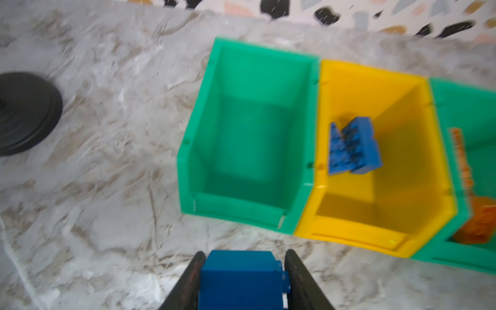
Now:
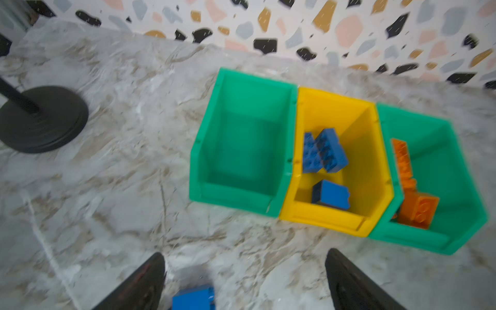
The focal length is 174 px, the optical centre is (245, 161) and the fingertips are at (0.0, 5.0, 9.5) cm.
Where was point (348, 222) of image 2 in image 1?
[384, 240]
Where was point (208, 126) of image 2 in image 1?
[201, 119]
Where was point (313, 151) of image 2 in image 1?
[339, 148]
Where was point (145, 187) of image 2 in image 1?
[131, 194]
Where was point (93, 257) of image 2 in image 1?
[73, 280]
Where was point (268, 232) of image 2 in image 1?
[280, 248]
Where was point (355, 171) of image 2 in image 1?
[390, 173]
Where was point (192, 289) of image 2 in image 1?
out of view
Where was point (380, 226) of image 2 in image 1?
[429, 247]
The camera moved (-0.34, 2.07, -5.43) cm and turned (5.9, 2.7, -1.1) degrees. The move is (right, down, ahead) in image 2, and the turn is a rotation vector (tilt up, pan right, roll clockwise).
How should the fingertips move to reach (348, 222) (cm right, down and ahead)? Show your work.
Match in image 1: (384, 240)
Lens distortion: small
Without the rotation = (384, 240) rotated by (-5.9, -2.7, 1.1) degrees = (376, 262)
Parallax in y = 262 - 222 = 40 px
Pixels from centre = 262 - 161 = 101 px
Depth = (focal length * move down - pixels from centre * move ahead) / parallax = (174 * 2.07 - 101 * (-5.43)) / 40 = (360.18 - (-548.43)) / 40 = 908.61 / 40 = 22.7 cm
Right of the camera ~ 13.5 cm
Down from the camera ~ 7.5 cm
Offset = (right, down, depth) - fingertips = (13.5, 7.5, 22.7) - (0.0, 5.0, 9.5) = (13.5, 2.5, 13.2) cm
If I closed now, would that point be between the fingertips? no
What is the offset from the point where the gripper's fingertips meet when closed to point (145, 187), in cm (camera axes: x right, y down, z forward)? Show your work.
Match in image 1: (131, 194)
Lens distortion: small
Without the rotation = (131, 194) rotated by (-5.9, -2.7, 1.1) degrees = (115, 212)
Parallax in x = 115 - 145 = -30 px
Pixels from centre = 115 - 245 = -130 px
Depth = (focal length * move right - pixels from centre * move ahead) / parallax = (174 * (-0.34) - (-130) * (-5.43)) / (-30) = (-59.16 - 705.9) / (-30) = -765.06 / (-30) = 25.5 cm
Right of the camera ~ -14.6 cm
Down from the camera ~ 3.6 cm
Offset = (right, down, depth) - fingertips = (-14.6, 3.6, 25.5) - (0.0, 5.0, 9.5) = (-14.6, -1.4, 16.0) cm
If I closed now, would that point be between the fingertips? no
